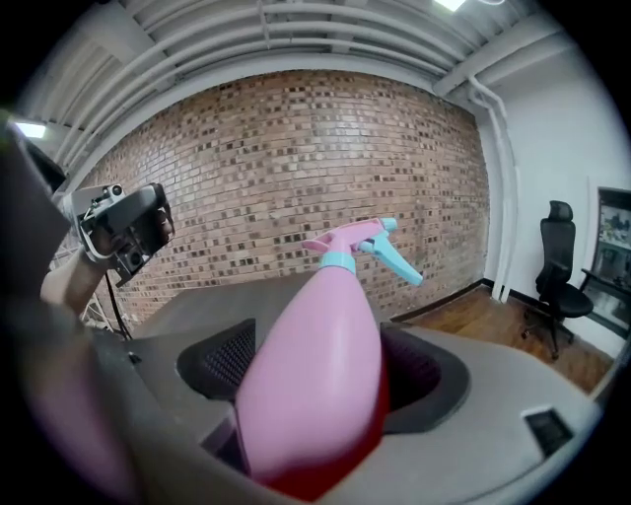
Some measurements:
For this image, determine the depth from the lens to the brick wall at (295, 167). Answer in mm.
913

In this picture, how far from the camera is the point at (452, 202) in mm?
1109

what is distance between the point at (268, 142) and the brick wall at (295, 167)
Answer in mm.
260

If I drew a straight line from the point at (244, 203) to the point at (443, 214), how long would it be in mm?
1676

